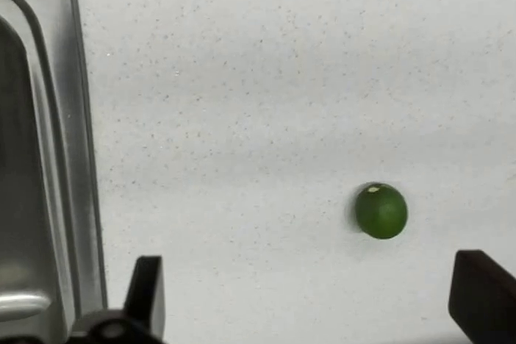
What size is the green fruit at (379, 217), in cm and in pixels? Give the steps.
Physical size ≈ 6.4 cm
Edge pixels: (379, 182), (379, 239)
Size in pixels = 239 − 182 = 57 px
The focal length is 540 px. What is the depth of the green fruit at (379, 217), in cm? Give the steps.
Depth = focal length × physical size ÷ size in pixels = 540 × 6.4 ÷ 57 = 60.6 cm
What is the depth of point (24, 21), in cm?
45.8
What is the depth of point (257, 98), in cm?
54.0
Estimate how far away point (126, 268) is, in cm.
60.0
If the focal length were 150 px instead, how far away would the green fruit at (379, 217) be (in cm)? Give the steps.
Depth = focal length × physical size ÷ size in pixels = 150 × 6.4 ÷ 57 = 16.8 cm
